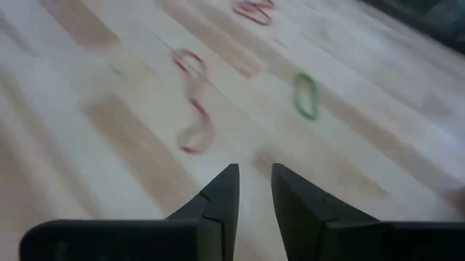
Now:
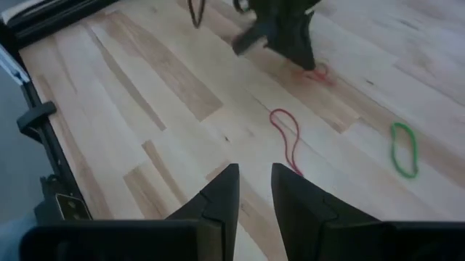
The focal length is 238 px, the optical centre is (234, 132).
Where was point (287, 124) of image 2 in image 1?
[192, 64]
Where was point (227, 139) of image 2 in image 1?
[117, 72]
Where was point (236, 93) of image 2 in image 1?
[138, 32]
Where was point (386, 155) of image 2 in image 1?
[291, 99]
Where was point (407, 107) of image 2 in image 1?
[309, 64]
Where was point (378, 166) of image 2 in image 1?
[283, 108]
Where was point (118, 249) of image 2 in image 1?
on the gripper
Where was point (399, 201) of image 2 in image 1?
[301, 139]
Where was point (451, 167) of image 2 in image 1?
[344, 113]
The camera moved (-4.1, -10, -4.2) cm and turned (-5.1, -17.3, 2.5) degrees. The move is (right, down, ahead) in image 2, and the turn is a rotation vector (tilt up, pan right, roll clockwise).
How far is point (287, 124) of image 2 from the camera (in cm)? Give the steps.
In image 1: (192, 64)
Lens distortion: small
With the camera's turn undone = (192, 64) rotated by (5.1, 17.3, -2.5) degrees = (261, 41)
Parallax in y = 41 - 124 = -83 px
Pixels from centre = 41 - 132 = -91 px
Depth = (focal length * move down - pixels from centre * move ahead) / parallax = (238 * (-10) - (-91) * (-4.2)) / (-83) = (-2380 - 382.2) / (-83) = -2762.2 / (-83) = 33.3 cm
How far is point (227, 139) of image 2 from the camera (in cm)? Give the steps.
In image 1: (117, 72)
Lens distortion: small
With the camera's turn undone = (117, 72) rotated by (5.1, 17.3, -2.5) degrees = (192, 59)
Parallax in y = 59 - 139 = -80 px
Pixels from centre = 59 - 132 = -73 px
Depth = (focal length * move down - pixels from centre * move ahead) / parallax = (238 * (-10) - (-73) * (-4.2)) / (-80) = (-2380 - 306.6) / (-80) = -2686.6 / (-80) = 33.6 cm
